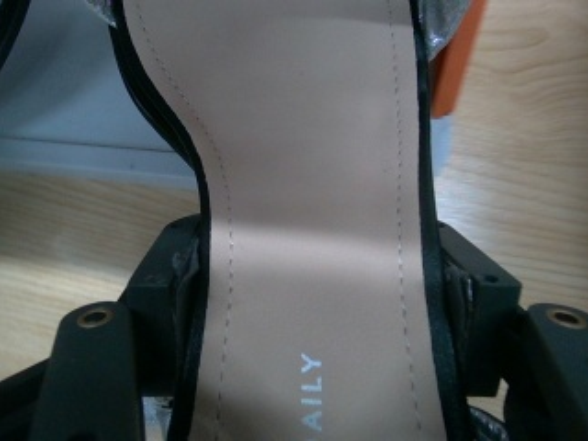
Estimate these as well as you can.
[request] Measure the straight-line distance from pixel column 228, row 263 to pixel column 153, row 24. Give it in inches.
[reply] 2.3
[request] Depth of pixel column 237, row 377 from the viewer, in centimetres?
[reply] 6.8
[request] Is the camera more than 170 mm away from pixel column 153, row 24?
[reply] Nope
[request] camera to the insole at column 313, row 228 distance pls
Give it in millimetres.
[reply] 78
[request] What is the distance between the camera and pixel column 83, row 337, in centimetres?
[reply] 6.0
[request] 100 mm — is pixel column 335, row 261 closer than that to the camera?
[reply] Yep
